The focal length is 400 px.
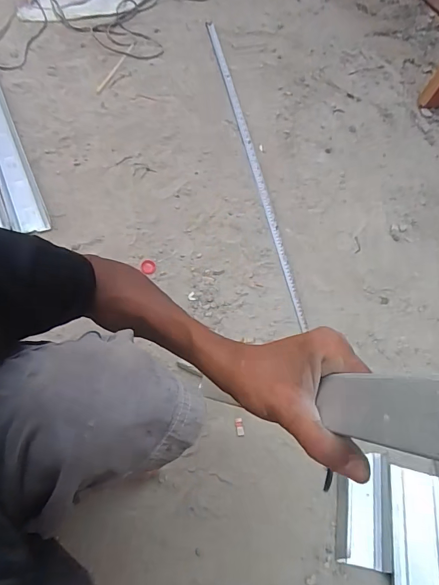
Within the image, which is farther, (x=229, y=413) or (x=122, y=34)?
(x=122, y=34)

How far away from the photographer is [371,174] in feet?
3.443

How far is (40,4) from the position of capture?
134.4cm

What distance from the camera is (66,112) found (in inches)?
43.36

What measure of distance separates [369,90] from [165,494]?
1.258 m

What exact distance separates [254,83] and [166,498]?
114.3cm

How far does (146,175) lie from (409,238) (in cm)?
65.4

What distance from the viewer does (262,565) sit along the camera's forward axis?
60.3 cm

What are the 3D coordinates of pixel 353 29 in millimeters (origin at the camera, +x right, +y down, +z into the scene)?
(459, -896, 1412)

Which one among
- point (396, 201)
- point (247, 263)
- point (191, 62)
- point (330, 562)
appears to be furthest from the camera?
point (191, 62)

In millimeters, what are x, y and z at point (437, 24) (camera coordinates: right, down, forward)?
(764, -937, 1451)

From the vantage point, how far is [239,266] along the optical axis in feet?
2.901

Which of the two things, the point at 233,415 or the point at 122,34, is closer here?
the point at 233,415

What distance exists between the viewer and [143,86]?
118.5 centimetres

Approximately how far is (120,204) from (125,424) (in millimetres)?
764

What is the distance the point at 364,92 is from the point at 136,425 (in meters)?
1.306

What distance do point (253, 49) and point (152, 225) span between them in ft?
2.637

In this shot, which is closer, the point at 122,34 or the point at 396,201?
the point at 396,201

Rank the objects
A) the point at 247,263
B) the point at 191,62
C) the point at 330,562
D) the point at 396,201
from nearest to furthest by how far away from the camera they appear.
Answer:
the point at 330,562 → the point at 247,263 → the point at 396,201 → the point at 191,62

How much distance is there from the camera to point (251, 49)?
1334 millimetres

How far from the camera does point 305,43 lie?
1.376m

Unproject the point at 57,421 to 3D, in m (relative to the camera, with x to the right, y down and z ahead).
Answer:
(-0.104, 0.083, 0.252)

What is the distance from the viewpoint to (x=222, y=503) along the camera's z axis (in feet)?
2.105
